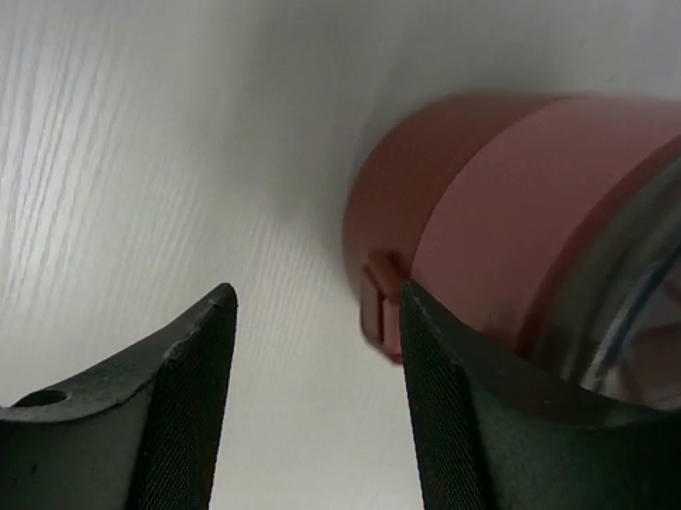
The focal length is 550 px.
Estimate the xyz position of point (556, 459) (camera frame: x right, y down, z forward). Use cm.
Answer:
(2.0, 1.9, 5.2)

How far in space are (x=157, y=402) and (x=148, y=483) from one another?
0.011 m

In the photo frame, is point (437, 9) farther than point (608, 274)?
Yes

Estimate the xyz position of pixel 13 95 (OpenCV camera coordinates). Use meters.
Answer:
(-0.138, -0.067, 0.222)

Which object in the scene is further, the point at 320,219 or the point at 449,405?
the point at 320,219

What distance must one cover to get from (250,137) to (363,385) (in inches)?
6.14

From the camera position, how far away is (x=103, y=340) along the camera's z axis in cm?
26.8

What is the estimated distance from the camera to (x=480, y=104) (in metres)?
0.242

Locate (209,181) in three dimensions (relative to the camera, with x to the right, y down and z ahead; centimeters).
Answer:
(-6.2, -3.5, 25.9)

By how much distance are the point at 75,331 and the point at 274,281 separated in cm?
9.9

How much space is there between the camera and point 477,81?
0.284 metres

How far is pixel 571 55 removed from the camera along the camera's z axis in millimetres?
296

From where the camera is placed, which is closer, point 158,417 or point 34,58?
point 158,417

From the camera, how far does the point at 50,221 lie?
24.3cm

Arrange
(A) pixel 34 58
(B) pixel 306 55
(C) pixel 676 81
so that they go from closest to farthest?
(A) pixel 34 58
(B) pixel 306 55
(C) pixel 676 81

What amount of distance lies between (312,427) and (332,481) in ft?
0.138

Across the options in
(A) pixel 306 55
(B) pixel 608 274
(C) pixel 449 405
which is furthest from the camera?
(A) pixel 306 55

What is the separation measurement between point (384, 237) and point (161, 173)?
0.353 ft

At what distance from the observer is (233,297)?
0.466 feet

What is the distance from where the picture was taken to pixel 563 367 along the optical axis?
12.8 cm

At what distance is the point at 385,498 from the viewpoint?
1.163ft

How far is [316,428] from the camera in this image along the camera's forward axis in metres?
0.322

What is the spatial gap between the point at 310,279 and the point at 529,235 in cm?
16.1
